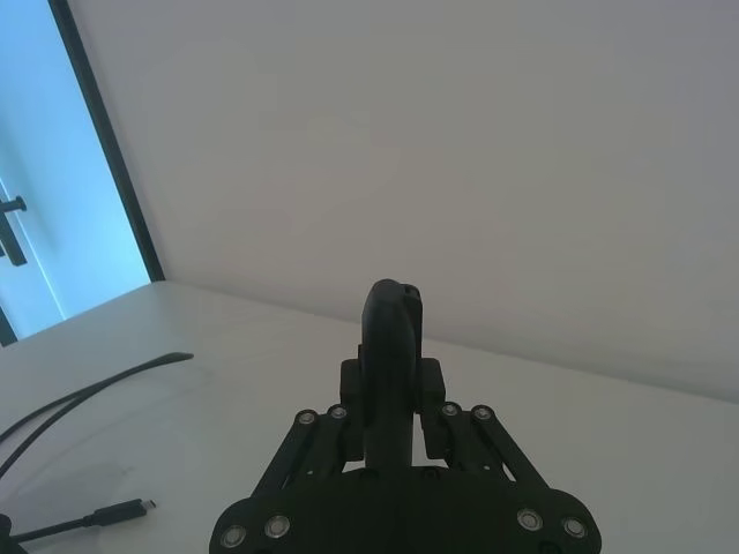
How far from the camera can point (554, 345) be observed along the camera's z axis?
400mm

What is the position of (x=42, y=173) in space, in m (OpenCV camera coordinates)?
(-0.741, -0.233, 1.010)

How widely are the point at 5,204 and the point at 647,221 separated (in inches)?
55.72

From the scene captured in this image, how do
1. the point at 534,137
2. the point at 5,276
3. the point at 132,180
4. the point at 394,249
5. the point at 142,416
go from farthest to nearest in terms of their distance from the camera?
the point at 5,276 > the point at 132,180 > the point at 394,249 > the point at 142,416 > the point at 534,137

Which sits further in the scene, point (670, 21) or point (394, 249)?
point (394, 249)

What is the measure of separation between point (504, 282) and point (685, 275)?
13.6 centimetres

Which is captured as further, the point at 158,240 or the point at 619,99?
the point at 158,240

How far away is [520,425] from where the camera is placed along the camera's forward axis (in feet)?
1.055

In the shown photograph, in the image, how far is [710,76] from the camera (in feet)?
0.880

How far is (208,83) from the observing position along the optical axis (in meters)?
0.517

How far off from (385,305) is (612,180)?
253 mm

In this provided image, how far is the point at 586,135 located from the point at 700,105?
2.62 inches

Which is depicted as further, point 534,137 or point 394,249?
point 394,249

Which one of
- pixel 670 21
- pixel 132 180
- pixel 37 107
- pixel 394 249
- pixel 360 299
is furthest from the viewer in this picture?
pixel 37 107

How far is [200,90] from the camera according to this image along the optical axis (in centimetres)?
52.9

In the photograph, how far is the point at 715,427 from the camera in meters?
0.295

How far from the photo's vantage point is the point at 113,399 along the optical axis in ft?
1.384

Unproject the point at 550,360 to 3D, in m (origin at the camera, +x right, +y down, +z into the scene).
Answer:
(0.161, 0.076, 0.408)

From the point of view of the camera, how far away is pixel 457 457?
127 millimetres

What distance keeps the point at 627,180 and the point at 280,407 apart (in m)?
0.316

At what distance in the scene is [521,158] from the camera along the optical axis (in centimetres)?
35.3

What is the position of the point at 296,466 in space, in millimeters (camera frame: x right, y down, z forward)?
(-21, 53, 127)

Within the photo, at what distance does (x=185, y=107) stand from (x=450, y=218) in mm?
371
